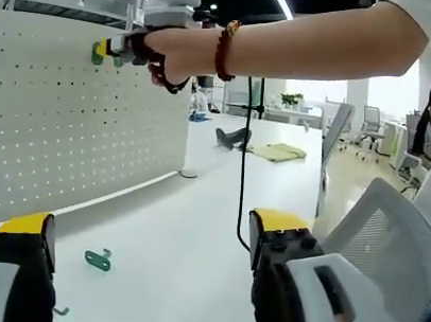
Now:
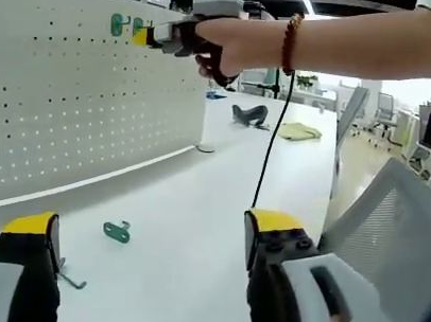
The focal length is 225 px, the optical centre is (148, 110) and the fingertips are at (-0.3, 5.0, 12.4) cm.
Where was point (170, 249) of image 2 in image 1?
[152, 277]
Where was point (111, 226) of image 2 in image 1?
[92, 254]
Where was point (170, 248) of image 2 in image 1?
[152, 275]
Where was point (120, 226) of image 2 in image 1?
[101, 254]
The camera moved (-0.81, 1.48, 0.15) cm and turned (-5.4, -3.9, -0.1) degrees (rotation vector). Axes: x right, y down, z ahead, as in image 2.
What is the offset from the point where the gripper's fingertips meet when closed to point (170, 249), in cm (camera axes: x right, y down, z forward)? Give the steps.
In image 1: (152, 277)
Lens distortion: too large to triangulate
Depth by eye ≈ 27.4 cm
Right of the camera ≈ 3.2 cm
Down from the camera ≈ 19.8 cm
From the fingertips = (right, down, depth) − fingertips = (3.2, 19.8, 27.4) − (-0.3, 5.0, 12.4) = (3.5, 14.8, 15.0) cm
Between the fingers? no
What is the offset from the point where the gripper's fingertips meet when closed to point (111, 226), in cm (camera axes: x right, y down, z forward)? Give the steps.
In image 1: (92, 254)
Lens distortion: too large to triangulate
Depth by eye ≈ 29.1 cm
Right of the camera ≈ -5.2 cm
Down from the camera ≈ 16.8 cm
From the fingertips = (right, down, depth) − fingertips = (-5.2, 16.8, 29.1) − (-0.3, 5.0, 12.4) = (-4.9, 11.8, 16.7) cm
Between the fingers? no
